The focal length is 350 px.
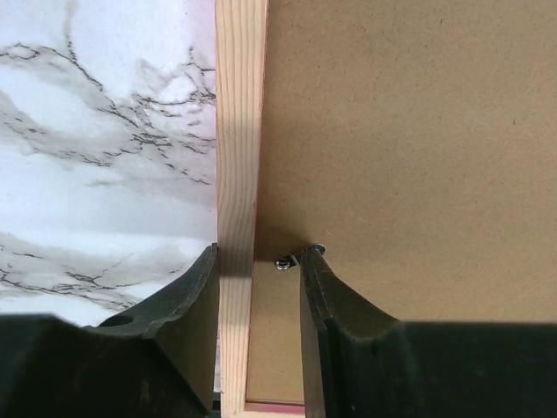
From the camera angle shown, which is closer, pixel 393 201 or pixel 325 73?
pixel 325 73

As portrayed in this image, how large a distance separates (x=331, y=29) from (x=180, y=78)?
2.14 inches

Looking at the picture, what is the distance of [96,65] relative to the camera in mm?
121

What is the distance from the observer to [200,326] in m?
0.069

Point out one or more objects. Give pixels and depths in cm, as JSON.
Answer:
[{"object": "small metal clip", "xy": [283, 262], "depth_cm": 16.1}]

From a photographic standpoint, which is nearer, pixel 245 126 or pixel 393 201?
pixel 245 126

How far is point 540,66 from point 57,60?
16.7 cm

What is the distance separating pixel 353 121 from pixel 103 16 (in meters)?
0.092

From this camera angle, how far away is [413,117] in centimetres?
12.8

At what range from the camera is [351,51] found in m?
0.117

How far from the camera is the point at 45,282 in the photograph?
181mm

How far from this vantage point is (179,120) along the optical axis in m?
0.131

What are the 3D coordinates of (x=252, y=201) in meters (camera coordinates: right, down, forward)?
(-0.010, -0.003, 0.135)

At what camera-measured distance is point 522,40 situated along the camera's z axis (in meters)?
0.114

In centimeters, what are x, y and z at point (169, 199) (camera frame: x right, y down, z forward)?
(-4.7, -0.4, 15.0)

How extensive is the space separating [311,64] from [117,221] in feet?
0.356

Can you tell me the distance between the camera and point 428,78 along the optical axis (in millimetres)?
121
